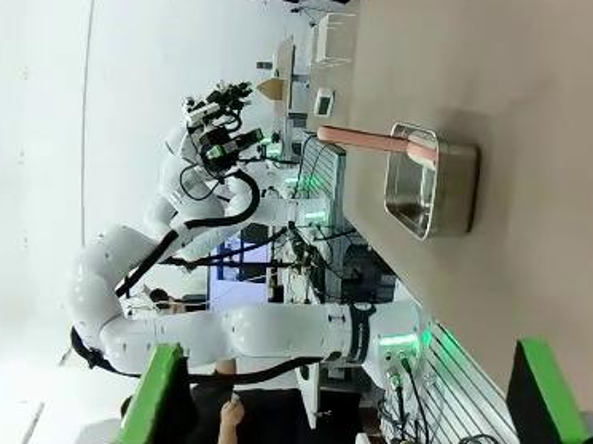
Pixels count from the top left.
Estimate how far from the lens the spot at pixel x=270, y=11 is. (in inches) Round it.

180 in.

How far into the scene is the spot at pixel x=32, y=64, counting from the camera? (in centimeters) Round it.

439 cm.

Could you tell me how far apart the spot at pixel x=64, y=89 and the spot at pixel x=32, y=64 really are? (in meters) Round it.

0.37 m.

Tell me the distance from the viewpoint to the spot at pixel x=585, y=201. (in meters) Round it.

0.43 m.

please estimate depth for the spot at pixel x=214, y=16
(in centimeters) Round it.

453 cm.

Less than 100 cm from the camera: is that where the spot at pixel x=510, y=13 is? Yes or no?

Yes.

